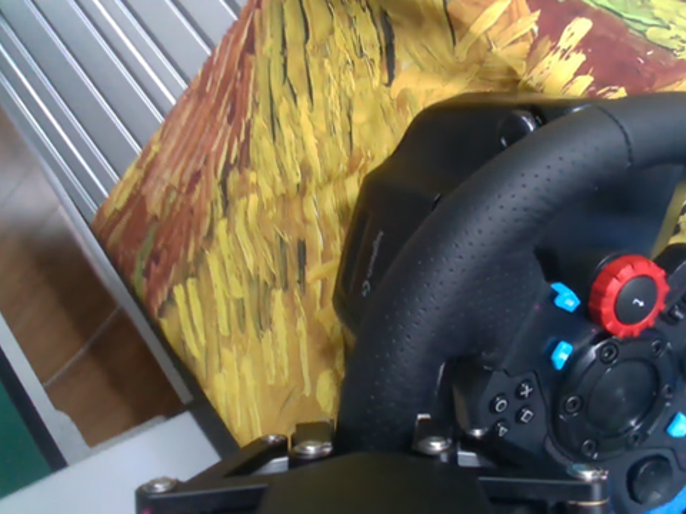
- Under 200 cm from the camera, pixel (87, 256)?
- Yes
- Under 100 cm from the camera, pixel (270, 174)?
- Yes
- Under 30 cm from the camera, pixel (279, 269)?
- No
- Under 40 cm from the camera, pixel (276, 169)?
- No
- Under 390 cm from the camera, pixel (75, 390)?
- Yes
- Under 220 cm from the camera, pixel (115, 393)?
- Yes
